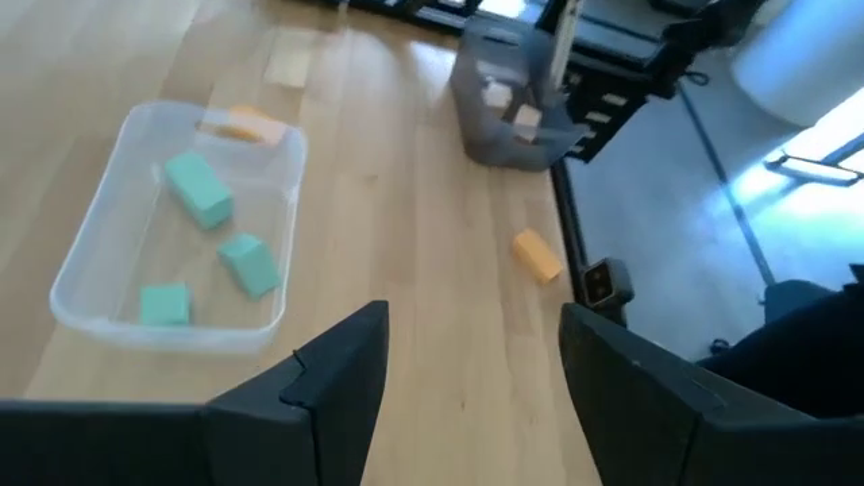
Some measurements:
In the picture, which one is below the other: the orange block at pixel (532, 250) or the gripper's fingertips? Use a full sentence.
The gripper's fingertips appear below the orange block at pixel (532, 250) in the picture.
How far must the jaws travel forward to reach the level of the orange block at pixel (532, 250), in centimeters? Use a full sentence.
In the gripper's forward direction, the gap from the tips to the orange block at pixel (532, 250) measures 38.0 centimeters.
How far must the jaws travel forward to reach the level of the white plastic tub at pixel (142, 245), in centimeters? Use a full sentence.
In the gripper's forward direction, the gap from the tips to the white plastic tub at pixel (142, 245) measures 26.0 centimeters.
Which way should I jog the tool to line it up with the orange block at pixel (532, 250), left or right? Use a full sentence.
To bring the tool in line with the orange block at pixel (532, 250), nudge it right.
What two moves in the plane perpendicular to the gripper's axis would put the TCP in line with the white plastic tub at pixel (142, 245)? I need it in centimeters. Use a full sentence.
The alignment correction needed for the white plastic tub at pixel (142, 245) in the gripper's frame is 26.8 centimeters to the left and 7.1 centimeters down.
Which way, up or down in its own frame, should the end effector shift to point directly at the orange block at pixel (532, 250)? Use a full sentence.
To aim directly at the orange block at pixel (532, 250), the end effector must shift, in its own frame, down.
